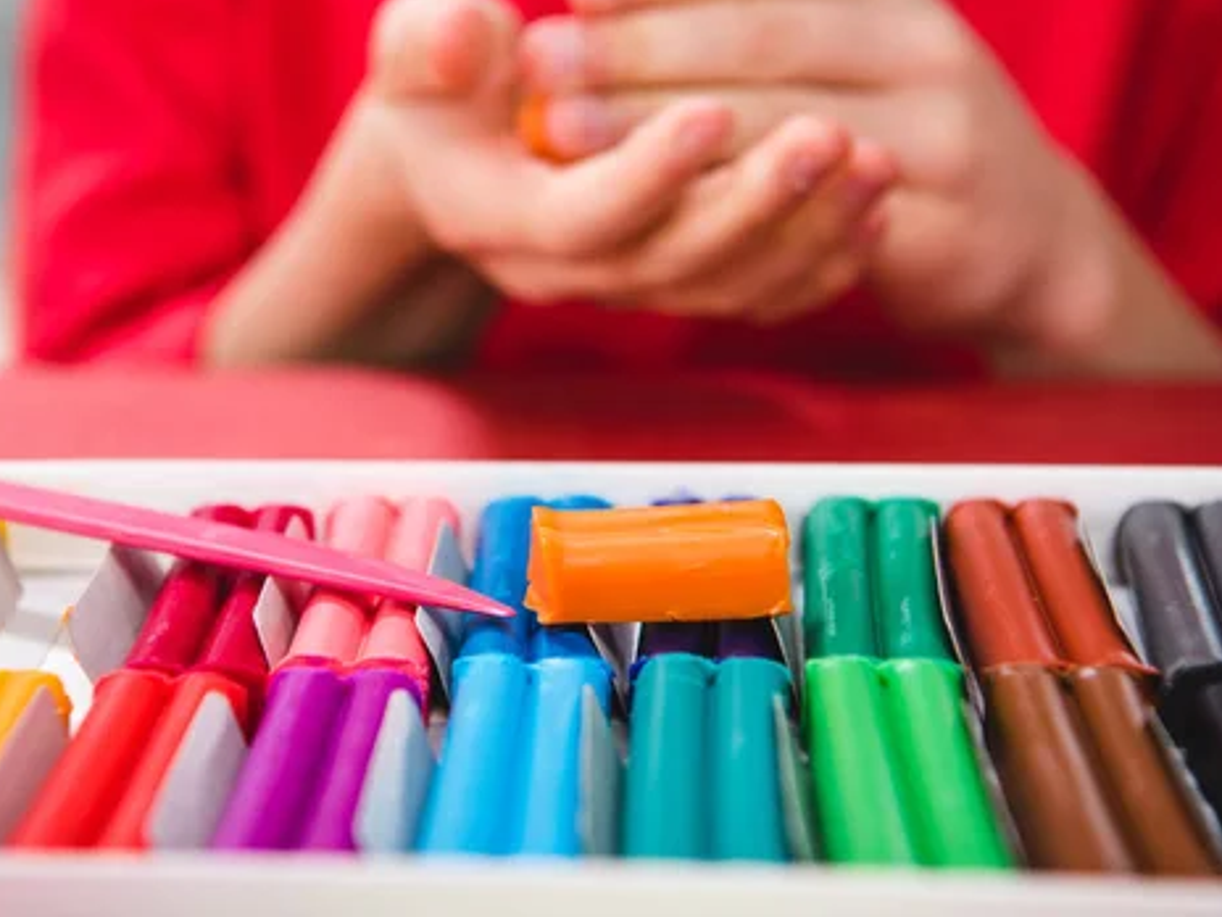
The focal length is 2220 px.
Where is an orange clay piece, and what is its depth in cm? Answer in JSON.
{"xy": [659, 562], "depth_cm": 35.7}
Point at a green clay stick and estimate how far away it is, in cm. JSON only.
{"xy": [941, 768], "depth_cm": 32.4}
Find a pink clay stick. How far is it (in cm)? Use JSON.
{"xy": [393, 615], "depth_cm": 36.4}
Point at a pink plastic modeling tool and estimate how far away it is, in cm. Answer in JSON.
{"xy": [169, 536], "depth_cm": 37.9}
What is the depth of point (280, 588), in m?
0.376
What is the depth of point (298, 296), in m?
0.533
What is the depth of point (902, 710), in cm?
33.6
